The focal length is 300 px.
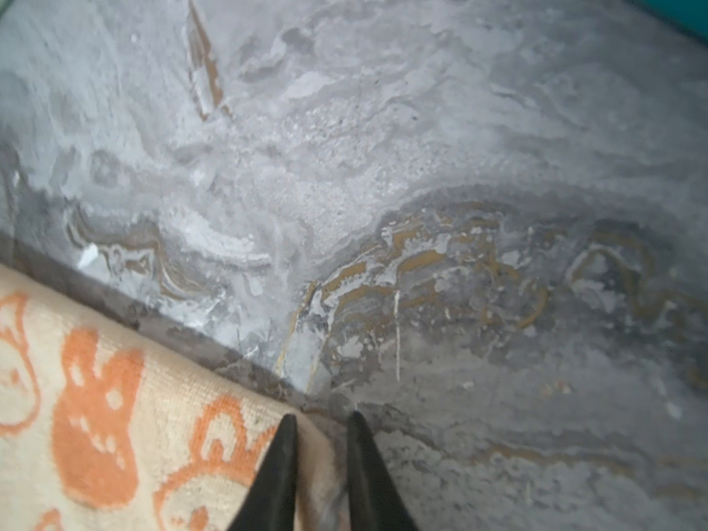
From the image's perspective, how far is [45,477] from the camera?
0.366ft

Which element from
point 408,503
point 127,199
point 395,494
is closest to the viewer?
point 395,494

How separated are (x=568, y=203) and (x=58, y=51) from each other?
0.225 m

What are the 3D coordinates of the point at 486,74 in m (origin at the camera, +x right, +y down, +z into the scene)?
(0.042, -0.058, 0.099)

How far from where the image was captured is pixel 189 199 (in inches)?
4.45

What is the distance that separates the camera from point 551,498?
0.091 metres

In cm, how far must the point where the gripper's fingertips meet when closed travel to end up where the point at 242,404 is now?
2.6

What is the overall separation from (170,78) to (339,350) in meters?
0.127

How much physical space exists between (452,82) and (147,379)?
5.57 inches

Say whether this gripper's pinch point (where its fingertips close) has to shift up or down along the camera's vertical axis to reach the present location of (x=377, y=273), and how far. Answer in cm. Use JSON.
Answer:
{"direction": "up", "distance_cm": 4.6}

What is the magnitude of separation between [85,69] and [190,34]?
58mm

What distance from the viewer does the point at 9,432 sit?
4.51 inches

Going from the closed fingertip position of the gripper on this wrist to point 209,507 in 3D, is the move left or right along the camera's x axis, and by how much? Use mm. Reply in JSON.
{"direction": "left", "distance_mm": 37}

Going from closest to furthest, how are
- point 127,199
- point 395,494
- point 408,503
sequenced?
point 395,494 < point 408,503 < point 127,199

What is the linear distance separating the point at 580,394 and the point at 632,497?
1.02 inches

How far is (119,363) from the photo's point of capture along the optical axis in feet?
0.330

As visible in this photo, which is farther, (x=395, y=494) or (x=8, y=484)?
(x=8, y=484)

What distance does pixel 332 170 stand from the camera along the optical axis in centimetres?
10.5

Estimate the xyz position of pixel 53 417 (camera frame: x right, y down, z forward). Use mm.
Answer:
(-122, 58, 109)

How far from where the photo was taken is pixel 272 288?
10.6 cm

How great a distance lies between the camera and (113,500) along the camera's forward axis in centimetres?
10.4

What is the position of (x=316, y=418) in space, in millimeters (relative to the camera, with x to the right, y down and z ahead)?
(-14, 49, 102)

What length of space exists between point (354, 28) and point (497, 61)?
0.164 ft

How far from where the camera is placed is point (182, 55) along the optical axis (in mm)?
117

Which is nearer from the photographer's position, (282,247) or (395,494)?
(395,494)

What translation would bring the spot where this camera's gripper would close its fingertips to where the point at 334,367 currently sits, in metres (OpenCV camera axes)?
(0.005, -0.017, 0.007)
